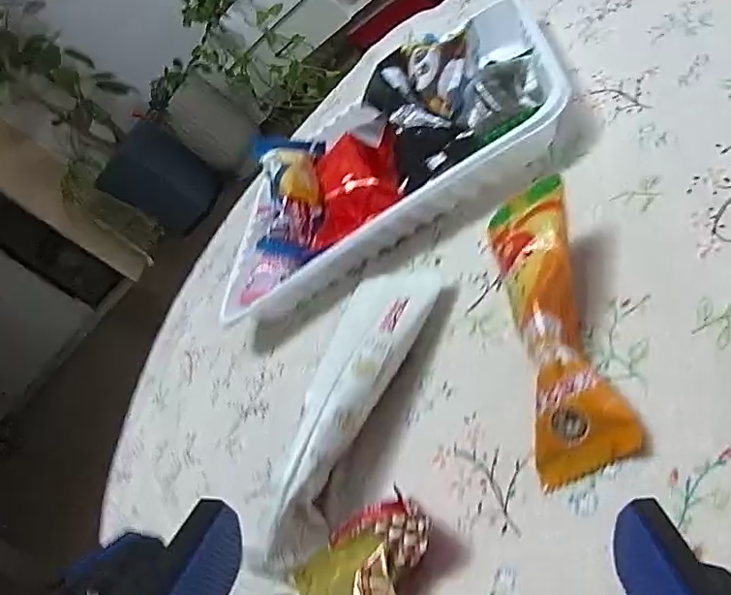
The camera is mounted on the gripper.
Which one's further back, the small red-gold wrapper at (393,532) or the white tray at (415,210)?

The white tray.

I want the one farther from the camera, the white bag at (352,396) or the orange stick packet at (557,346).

The white bag.

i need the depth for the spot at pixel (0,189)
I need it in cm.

Approximately 263.2 centimeters.

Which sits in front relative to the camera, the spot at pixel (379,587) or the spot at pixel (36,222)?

The spot at pixel (379,587).

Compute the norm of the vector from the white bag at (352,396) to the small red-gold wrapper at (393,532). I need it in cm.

Approximately 6.5 centimeters.

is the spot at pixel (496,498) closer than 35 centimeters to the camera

Yep.

